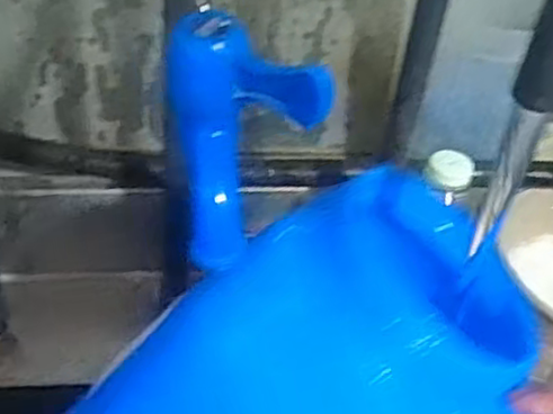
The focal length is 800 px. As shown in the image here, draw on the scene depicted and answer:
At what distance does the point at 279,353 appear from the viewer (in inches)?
12.78

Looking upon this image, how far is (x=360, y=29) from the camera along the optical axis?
0.74 metres

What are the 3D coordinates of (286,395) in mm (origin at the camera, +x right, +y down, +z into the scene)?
(4, 76, 321)

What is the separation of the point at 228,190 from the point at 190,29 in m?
0.06

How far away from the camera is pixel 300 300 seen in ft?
1.07

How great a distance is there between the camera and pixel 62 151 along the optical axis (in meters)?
0.64

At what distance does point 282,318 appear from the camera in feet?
1.07

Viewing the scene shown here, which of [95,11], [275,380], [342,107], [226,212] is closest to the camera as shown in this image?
[226,212]

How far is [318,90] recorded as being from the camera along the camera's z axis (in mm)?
243

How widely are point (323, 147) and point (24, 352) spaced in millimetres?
352

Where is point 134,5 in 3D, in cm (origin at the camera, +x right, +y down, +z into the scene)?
(-12.5, -17.8, 70.2)

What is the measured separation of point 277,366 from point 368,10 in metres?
0.47

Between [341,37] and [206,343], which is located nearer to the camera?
[206,343]

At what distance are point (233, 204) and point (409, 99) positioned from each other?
265mm

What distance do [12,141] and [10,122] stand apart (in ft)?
0.45

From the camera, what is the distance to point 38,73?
736 millimetres

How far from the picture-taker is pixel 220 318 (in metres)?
0.34

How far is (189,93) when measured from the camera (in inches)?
10.92

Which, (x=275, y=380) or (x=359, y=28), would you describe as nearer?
(x=275, y=380)

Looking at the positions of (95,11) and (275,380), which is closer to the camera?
(275,380)

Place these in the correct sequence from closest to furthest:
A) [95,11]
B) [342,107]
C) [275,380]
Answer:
1. [275,380]
2. [95,11]
3. [342,107]

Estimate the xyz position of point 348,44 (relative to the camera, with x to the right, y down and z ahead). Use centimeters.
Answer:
(6.6, -14.9, 73.9)

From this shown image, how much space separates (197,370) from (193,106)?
127 millimetres
